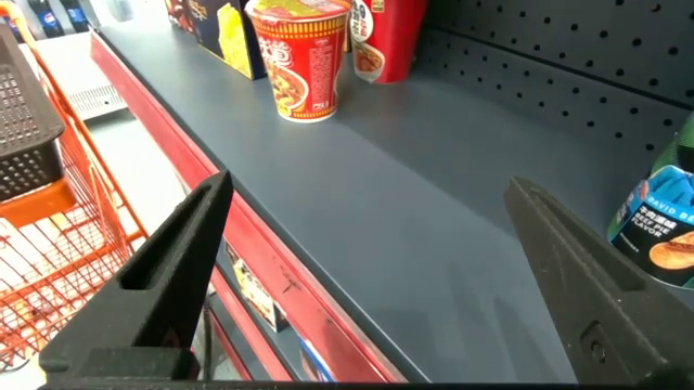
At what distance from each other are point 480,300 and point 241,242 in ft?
0.576

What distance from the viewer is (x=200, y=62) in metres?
0.437

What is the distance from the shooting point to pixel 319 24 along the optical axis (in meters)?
0.272

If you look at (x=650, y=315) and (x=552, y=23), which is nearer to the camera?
(x=650, y=315)

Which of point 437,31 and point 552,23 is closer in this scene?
point 552,23

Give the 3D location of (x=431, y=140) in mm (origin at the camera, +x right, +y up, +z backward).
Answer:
(76, 49, -321)

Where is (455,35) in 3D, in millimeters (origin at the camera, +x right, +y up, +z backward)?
(113, 166, -369)

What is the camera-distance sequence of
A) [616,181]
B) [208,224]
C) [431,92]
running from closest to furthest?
[208,224], [616,181], [431,92]

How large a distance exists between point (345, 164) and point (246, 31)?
0.616 feet

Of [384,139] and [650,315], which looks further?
[384,139]

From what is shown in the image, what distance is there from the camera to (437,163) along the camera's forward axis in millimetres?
300

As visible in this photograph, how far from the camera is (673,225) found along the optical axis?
0.627 feet

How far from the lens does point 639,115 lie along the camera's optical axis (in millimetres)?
276

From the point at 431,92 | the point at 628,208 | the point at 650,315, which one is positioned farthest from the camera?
the point at 431,92

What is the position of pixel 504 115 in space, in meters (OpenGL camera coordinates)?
(0.155, 0.078, -0.347)

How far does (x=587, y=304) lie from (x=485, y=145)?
0.253 metres

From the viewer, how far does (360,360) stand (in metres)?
0.198

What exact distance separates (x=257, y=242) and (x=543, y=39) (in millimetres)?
292

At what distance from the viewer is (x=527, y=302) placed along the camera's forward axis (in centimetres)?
21.2

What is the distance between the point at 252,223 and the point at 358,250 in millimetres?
79

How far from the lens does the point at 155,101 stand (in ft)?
1.213

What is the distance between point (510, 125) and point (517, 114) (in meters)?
0.023

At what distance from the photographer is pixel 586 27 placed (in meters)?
0.276
